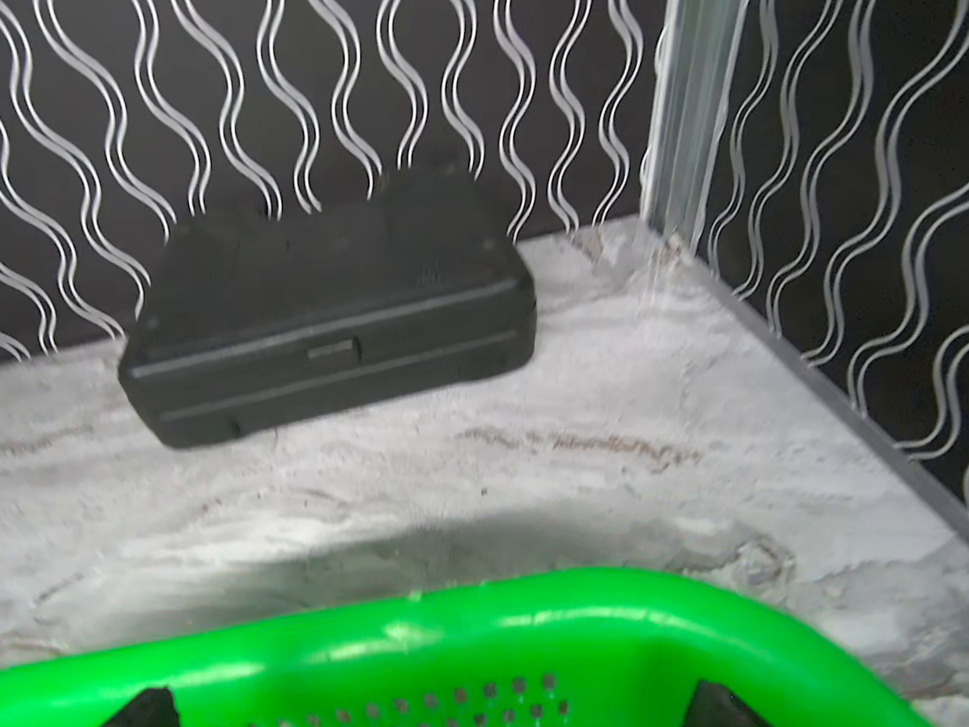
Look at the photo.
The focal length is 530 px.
[request] how long is the thing, the black case
A: 50.5 centimetres
B: 34.0 centimetres
C: 22.8 centimetres
[reply] C
[request] Which has the larger depth value, the black case or the green perforated tray?
A: the green perforated tray
B: the black case
[reply] B
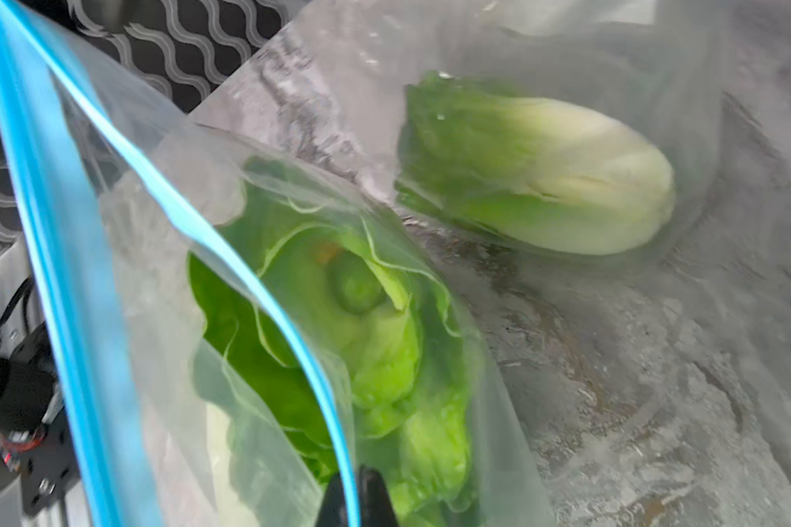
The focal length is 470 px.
[request] how long is the thing, the chinese cabbages
A: 8.6 centimetres
B: 17.9 centimetres
[reply] B
